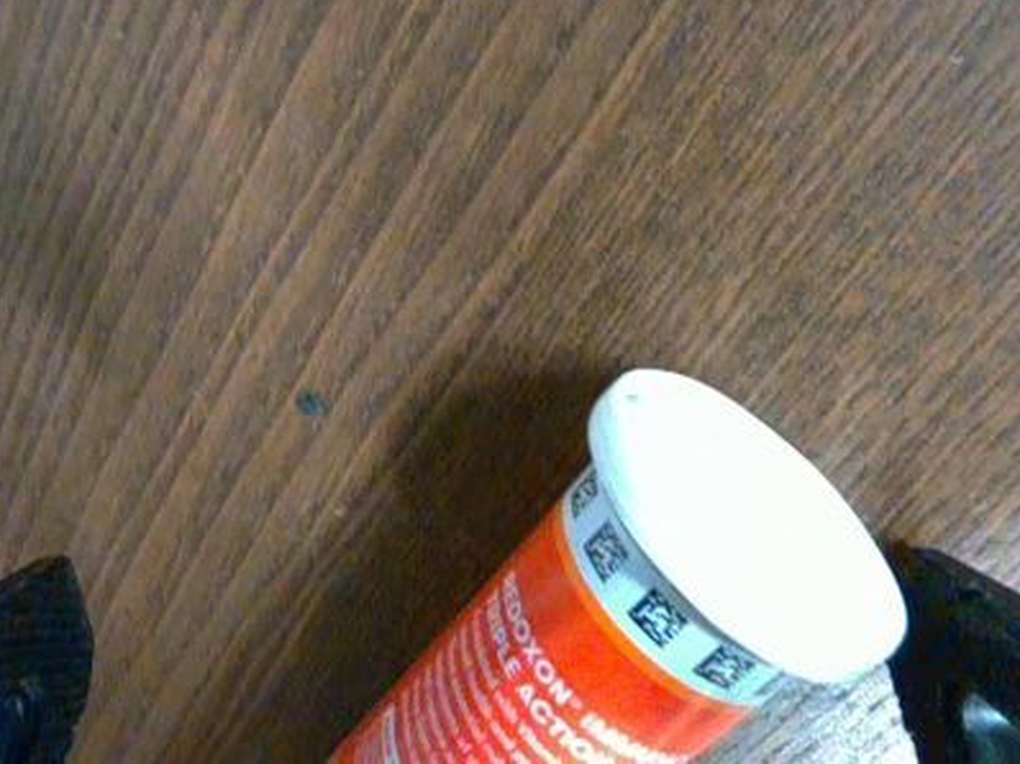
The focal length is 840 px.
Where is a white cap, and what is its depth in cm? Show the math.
Location: (747, 531)
Endpoints: (608, 390), (880, 662)
Span in pixels = sqrt((880 - 608)**2 + (662 - 390)**2) = 385 px
Actual span ~ 3.4 cm
Depth = focal length * actual span / span in pixels = 840 * 3.4 / 385 = 7.4 cm
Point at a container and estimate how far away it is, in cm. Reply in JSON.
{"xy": [695, 585], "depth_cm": 7.0}
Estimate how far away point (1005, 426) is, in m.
0.09
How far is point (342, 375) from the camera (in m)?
0.11
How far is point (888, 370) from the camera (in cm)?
9.5
